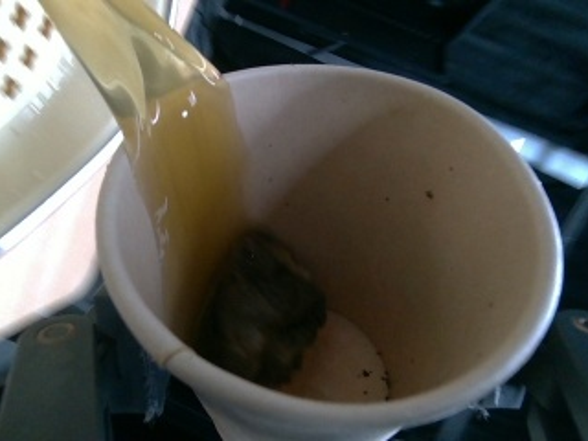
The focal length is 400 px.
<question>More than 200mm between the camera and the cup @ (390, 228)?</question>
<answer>Nope</answer>
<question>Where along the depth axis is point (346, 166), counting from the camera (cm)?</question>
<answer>11.7cm</answer>
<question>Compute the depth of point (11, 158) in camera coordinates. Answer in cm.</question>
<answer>11.6cm</answer>
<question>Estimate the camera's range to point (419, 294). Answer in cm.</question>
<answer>11.0cm</answer>
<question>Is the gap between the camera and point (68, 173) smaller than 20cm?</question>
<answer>Yep</answer>
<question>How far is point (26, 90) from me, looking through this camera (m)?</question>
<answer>0.119m</answer>
